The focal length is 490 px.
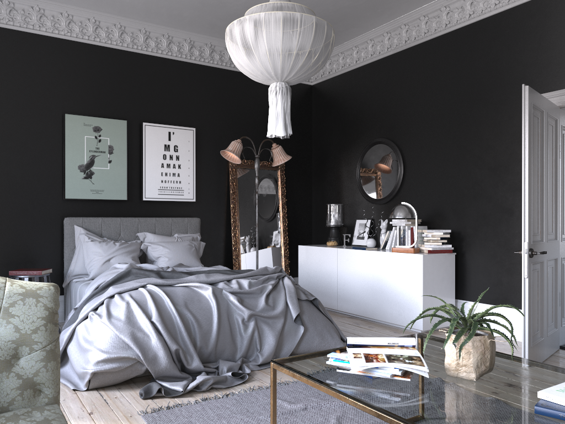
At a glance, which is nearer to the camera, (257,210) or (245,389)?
(245,389)

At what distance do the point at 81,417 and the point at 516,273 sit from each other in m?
4.33

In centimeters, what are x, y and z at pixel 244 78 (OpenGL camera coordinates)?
(-58, 220, -749)

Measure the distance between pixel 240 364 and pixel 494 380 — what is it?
7.68 ft

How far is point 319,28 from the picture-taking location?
10.6 ft

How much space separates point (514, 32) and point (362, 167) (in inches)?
104

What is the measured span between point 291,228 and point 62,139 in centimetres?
362

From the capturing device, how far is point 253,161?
24.7ft

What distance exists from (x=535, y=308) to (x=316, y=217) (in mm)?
4278

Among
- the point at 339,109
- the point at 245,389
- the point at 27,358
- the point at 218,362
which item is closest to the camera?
the point at 27,358

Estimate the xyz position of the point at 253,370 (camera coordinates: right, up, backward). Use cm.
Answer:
(-24, -124, -409)

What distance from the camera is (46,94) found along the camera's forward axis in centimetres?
599

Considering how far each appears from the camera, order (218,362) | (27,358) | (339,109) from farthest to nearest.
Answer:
(339,109)
(218,362)
(27,358)

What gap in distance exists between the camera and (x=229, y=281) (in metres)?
4.71

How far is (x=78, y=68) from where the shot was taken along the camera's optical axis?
20.3 ft

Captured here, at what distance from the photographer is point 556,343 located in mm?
4704

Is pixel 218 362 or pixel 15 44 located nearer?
pixel 218 362

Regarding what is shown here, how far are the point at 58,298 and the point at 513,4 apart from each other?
205 inches

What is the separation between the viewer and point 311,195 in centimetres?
819

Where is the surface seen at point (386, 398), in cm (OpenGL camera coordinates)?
(40, -69, -190)

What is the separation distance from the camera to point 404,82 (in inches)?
255

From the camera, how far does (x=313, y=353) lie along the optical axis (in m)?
2.55
